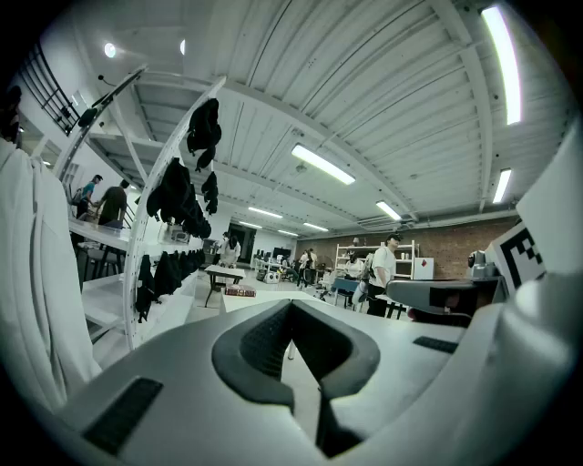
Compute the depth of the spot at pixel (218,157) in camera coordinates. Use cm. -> 258.2 centimetres
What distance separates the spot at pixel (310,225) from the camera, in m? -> 5.359 metres
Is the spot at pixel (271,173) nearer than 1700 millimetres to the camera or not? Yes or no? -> no
